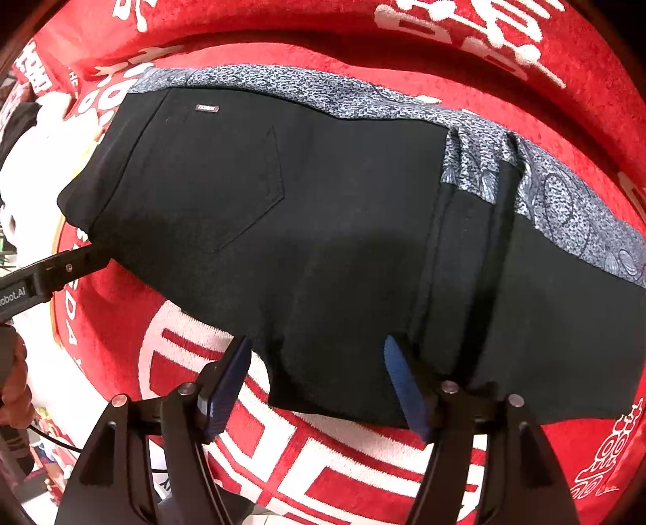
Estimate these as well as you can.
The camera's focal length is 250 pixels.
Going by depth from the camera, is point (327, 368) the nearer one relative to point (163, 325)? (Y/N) Y
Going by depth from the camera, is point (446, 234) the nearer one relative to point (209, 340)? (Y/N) Y
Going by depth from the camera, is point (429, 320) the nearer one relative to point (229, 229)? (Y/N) Y
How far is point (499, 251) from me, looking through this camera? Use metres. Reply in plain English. The camera is separated from point (499, 251) by 0.098 m.
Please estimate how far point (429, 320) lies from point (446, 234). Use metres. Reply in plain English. A string stretched from point (429, 320) to point (446, 234) would measure 0.045 m.
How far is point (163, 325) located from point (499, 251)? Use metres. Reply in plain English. distance from point (163, 325) to point (499, 251) is roughly 0.227 m
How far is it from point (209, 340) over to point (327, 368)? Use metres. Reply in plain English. The distance from point (209, 340) to point (327, 368) is 0.095 m.
